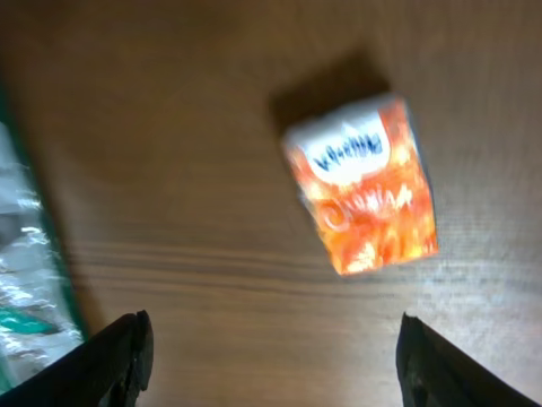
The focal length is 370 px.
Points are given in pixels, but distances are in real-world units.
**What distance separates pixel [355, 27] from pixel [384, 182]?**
6.9 cm

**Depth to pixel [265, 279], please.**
21.8 cm

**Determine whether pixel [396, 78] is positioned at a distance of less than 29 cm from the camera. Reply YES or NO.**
YES

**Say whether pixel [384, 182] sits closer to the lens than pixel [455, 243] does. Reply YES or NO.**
YES

